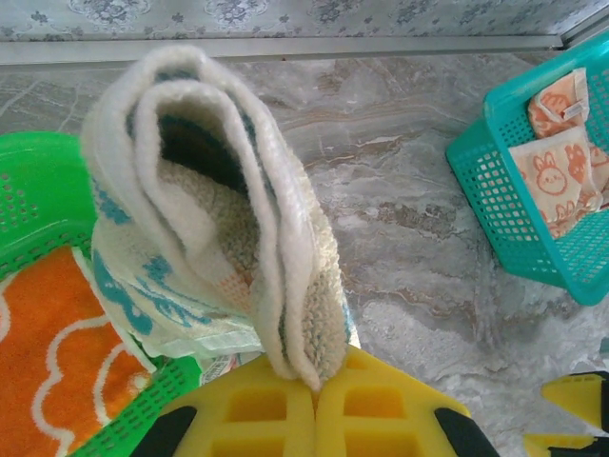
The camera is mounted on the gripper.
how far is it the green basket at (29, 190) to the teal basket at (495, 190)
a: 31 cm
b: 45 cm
b: 45 cm
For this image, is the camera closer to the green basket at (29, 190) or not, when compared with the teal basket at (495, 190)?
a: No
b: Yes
b: Yes
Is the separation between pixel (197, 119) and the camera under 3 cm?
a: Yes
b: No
b: No
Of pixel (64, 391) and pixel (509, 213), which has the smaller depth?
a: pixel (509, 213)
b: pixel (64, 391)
b: pixel (64, 391)
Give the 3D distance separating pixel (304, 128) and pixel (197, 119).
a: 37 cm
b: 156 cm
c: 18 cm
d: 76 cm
a: 37 cm
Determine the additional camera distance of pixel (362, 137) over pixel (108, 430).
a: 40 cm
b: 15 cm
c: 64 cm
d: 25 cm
b: 15 cm
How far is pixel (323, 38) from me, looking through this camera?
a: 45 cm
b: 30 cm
a: 45 cm
